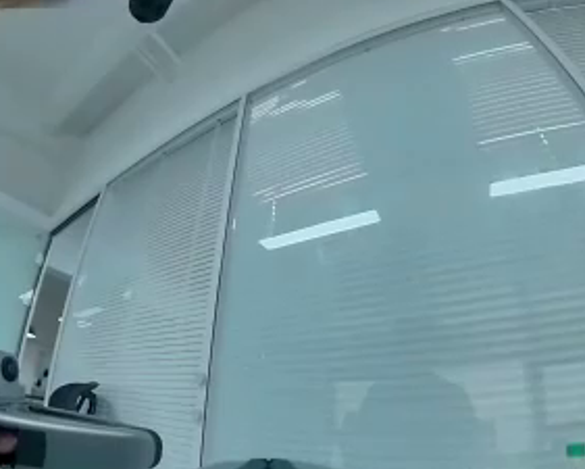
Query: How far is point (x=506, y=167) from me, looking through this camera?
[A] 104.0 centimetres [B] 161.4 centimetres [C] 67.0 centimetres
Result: C
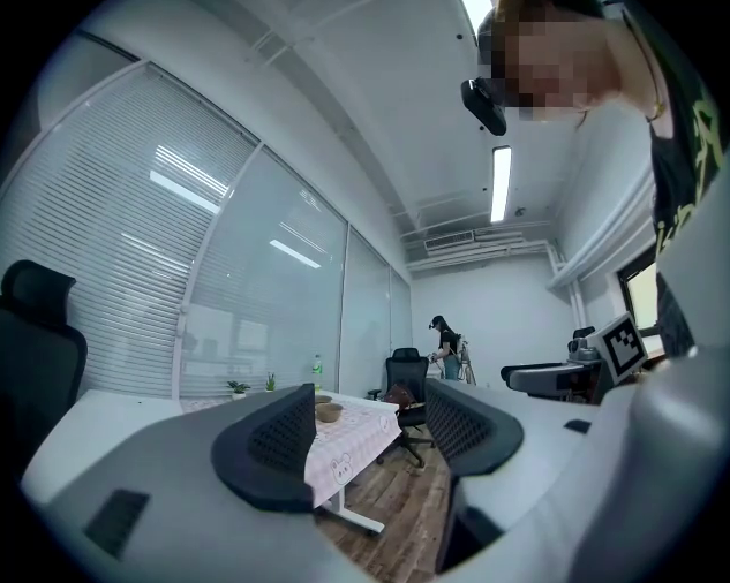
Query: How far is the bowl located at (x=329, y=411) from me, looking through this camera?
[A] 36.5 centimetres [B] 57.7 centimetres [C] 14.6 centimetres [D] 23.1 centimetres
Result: B
